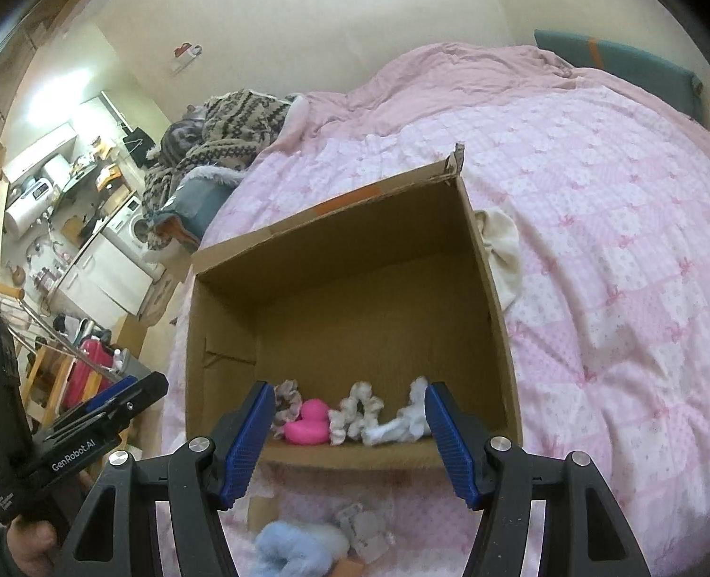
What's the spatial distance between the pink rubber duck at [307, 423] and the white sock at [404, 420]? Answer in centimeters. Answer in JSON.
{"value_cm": 9.3}
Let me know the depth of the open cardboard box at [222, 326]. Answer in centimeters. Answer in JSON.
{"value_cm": 31.3}
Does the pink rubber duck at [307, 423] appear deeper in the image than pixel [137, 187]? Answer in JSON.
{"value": false}
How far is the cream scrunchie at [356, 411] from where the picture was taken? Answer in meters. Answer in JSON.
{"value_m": 0.250}
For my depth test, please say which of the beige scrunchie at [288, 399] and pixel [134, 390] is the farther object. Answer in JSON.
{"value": "beige scrunchie at [288, 399]"}
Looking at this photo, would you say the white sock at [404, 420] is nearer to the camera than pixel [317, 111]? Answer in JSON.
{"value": true}
